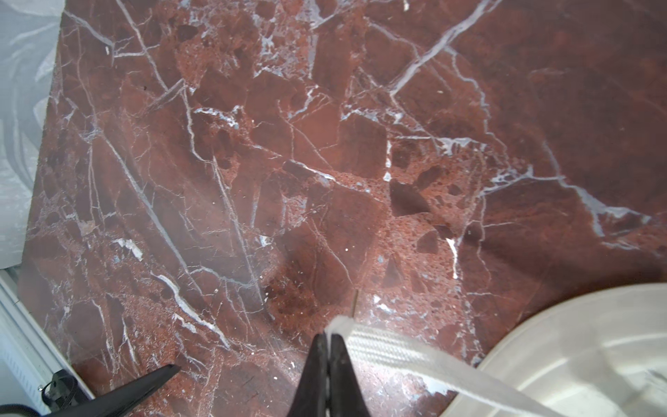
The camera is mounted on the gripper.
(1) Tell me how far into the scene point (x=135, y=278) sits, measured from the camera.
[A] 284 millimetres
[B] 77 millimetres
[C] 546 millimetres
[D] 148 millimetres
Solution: A
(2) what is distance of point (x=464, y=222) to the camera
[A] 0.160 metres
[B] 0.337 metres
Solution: A
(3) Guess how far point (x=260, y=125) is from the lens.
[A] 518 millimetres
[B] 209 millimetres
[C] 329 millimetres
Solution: B
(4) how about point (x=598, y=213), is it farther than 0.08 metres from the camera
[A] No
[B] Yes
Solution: B
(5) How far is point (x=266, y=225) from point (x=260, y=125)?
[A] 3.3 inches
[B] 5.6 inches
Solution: A
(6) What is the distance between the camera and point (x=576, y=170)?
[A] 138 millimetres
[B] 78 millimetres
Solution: A
